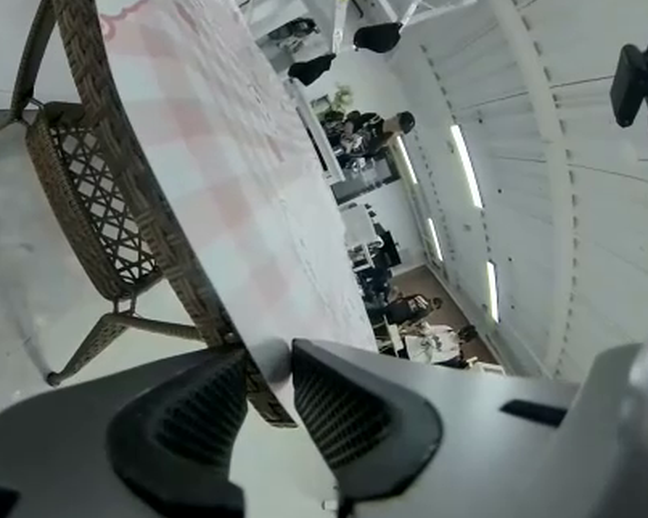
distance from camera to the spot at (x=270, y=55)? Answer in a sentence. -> The depth of the spot at (x=270, y=55) is 3.382 m.
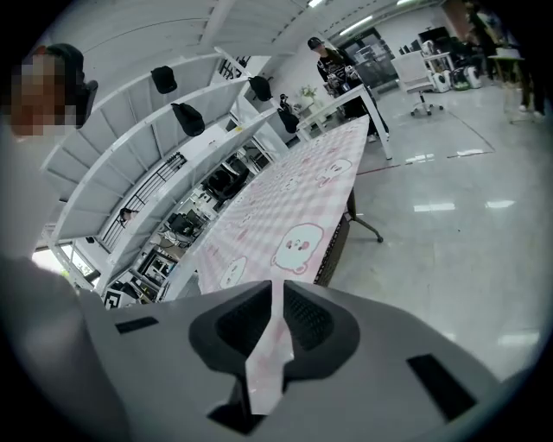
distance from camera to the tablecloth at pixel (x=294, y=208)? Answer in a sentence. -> The depth of the tablecloth at pixel (x=294, y=208) is 0.261 m.
